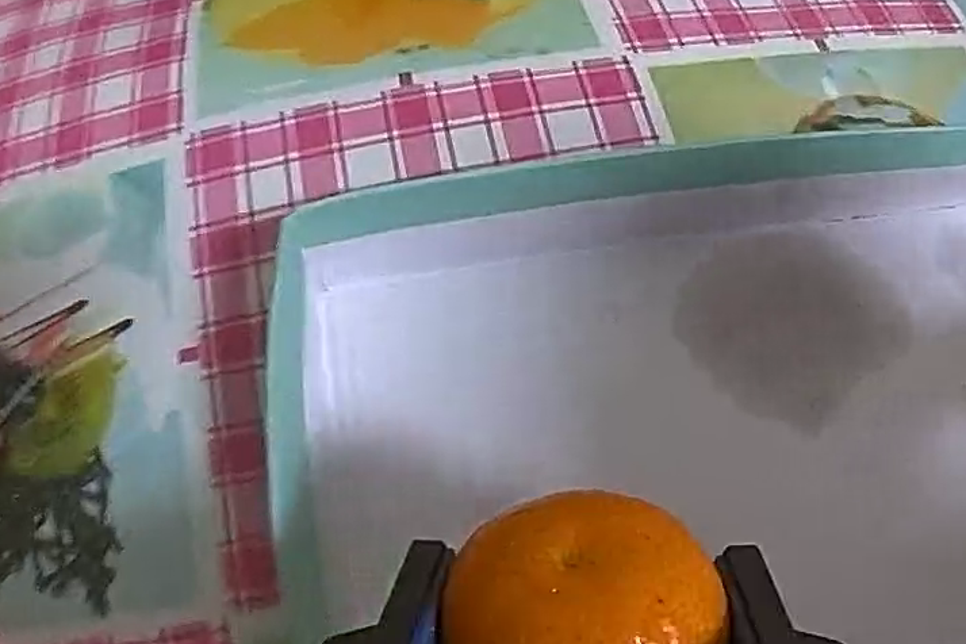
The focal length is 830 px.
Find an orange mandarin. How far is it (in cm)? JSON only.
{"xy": [585, 628], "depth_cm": 9.4}
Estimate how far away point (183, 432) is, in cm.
17.1
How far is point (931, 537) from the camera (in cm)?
17.4
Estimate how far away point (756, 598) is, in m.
0.10
